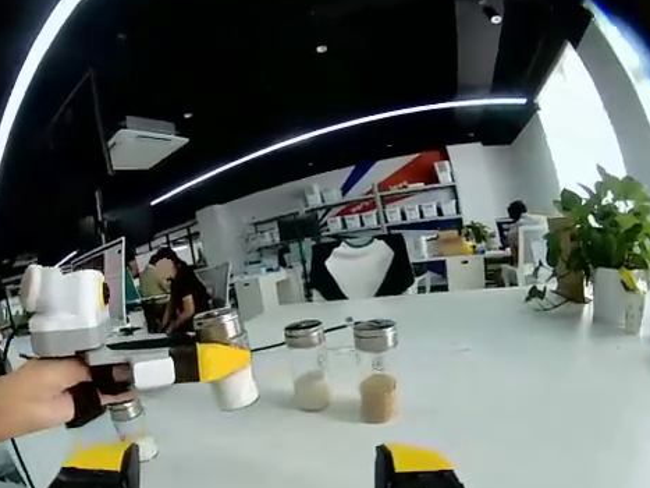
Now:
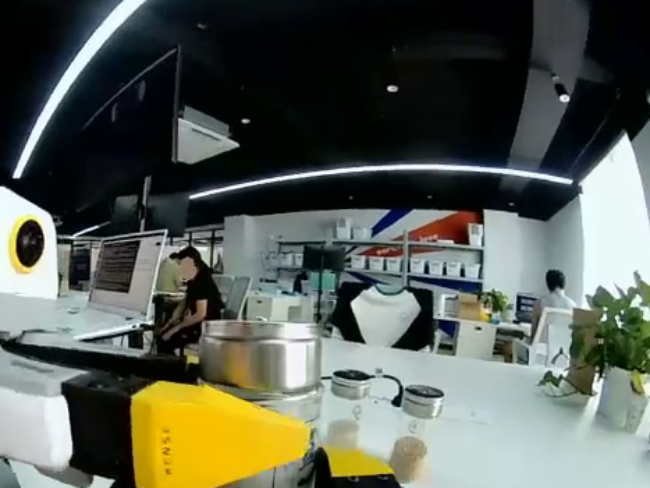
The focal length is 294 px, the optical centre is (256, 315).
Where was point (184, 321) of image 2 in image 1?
[177, 319]
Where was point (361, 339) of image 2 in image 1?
[343, 296]
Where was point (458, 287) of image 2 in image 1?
[437, 227]
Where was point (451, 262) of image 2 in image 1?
[426, 204]
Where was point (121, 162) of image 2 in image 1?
[69, 187]
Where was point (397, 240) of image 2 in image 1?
[368, 194]
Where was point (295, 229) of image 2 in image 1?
[267, 207]
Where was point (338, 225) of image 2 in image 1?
[307, 193]
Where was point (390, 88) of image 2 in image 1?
[319, 49]
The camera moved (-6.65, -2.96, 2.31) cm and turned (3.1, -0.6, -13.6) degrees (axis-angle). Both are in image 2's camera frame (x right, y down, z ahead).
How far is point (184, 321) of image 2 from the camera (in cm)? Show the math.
Match in image 1: (177, 319)
Lens distortion: small
Corrected for the turn = (177, 319) rotated by (-3.1, 0.6, 13.6) degrees = (180, 316)
Disparity in y = 316 − 321 = -5 px, too small to triangulate
Depth ≈ 215.9 cm
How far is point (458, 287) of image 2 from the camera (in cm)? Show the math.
Match in image 1: (437, 227)
Lens distortion: too large to triangulate
Depth ≈ 382.3 cm
